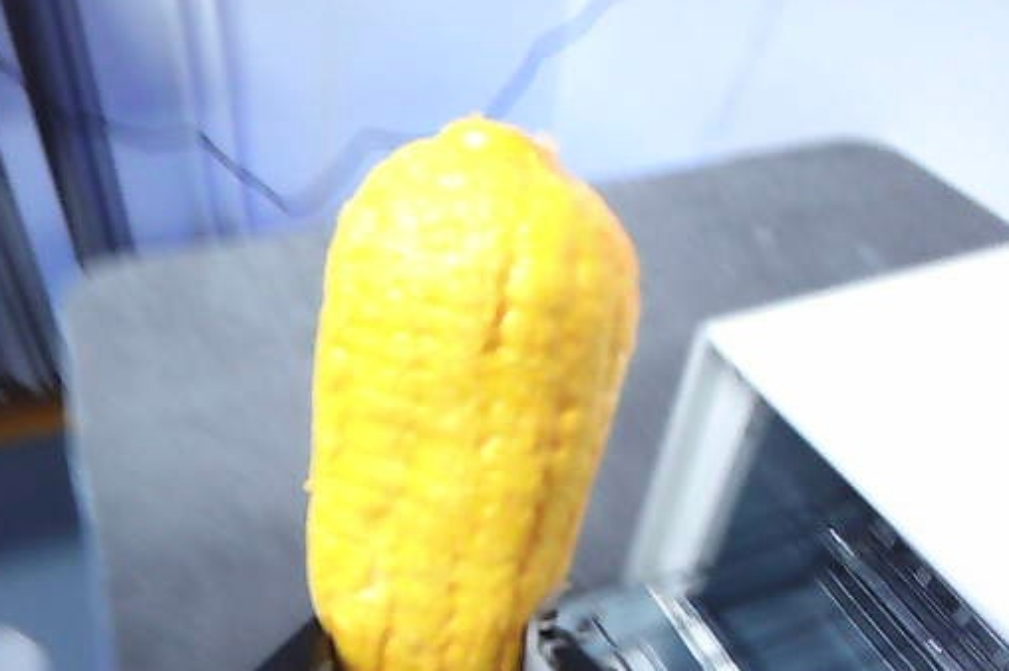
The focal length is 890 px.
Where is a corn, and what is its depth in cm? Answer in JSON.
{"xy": [457, 493], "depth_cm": 10.8}
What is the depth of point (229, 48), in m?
1.061
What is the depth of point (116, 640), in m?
0.473
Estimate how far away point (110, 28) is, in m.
1.100
